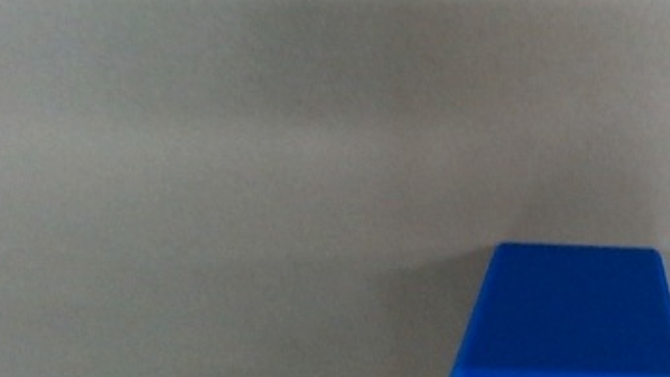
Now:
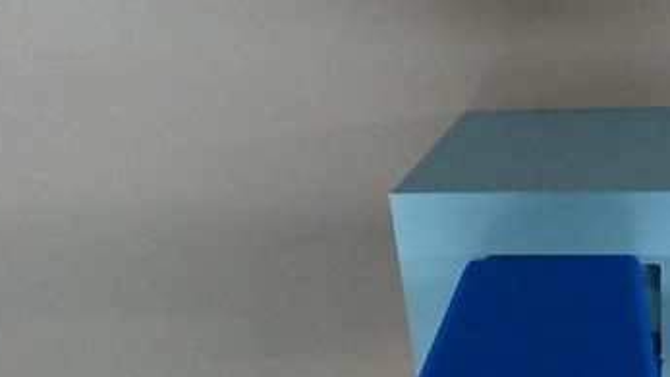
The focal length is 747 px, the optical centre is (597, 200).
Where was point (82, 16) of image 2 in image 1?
out of view
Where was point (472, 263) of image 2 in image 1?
moved
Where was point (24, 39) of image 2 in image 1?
out of view
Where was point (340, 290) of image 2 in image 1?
out of view
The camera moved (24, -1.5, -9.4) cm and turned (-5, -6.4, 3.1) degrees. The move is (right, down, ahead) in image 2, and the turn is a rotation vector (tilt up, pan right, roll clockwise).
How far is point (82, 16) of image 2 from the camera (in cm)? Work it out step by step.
Same point in image 1: out of view, so can't triangulate
Estimated depth ≈ 26.0 cm
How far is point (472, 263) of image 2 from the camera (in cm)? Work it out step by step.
Same point in image 1: it moved, so can't triangulate
Estimated depth ≈ 18.8 cm
